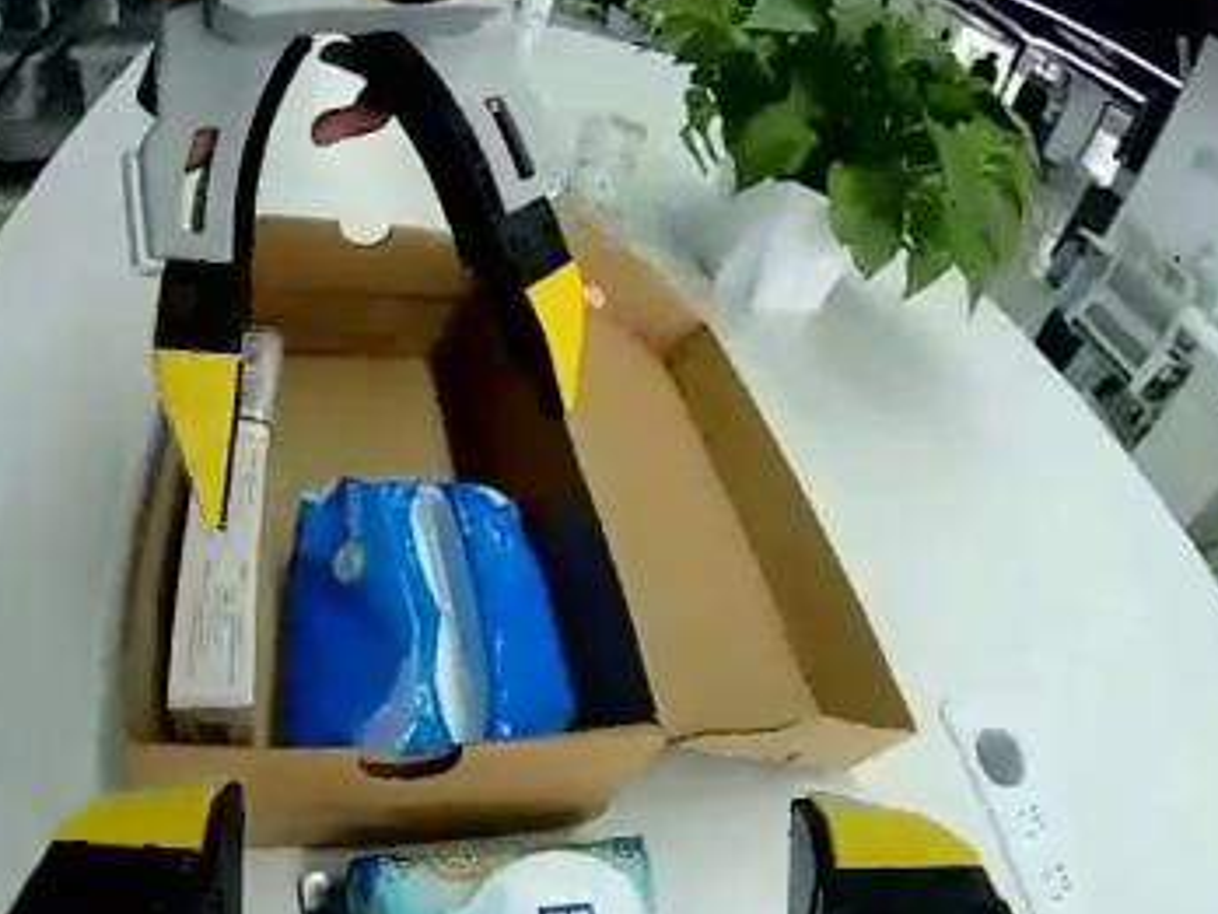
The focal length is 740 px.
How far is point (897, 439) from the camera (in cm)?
54.3
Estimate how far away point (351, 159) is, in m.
0.653
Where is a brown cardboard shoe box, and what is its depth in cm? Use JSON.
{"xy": [715, 635], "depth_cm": 30.0}
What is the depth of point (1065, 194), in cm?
413.1
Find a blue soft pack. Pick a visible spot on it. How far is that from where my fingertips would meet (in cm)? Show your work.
Where the fingertips would meet: at (577, 753), depth: about 12.8 cm
Blue soft pack: at (421, 628), depth: about 24.3 cm
Ahead = object depth - fingertip depth = 24.3 - 12.8 = 11.5 cm
Right of the fingertips: about -4.3 cm
Down from the fingertips: about 0.4 cm
Distance = sqrt(ahead^2 + right^2 + down^2) = sqrt(11.5^2 + (-4.3)^2 + 0.4^2) = 12.3 cm
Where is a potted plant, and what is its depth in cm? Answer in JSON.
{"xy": [855, 131], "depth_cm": 48.8}
